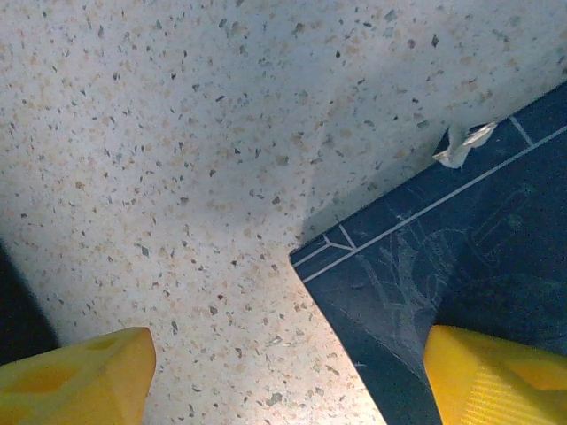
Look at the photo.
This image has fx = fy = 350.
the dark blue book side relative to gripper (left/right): Right.
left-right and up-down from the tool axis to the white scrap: 4.3 centimetres to the right, then 5.0 centimetres up.
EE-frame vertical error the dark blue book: 2.1 centimetres up.
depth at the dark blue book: 8.8 centimetres.
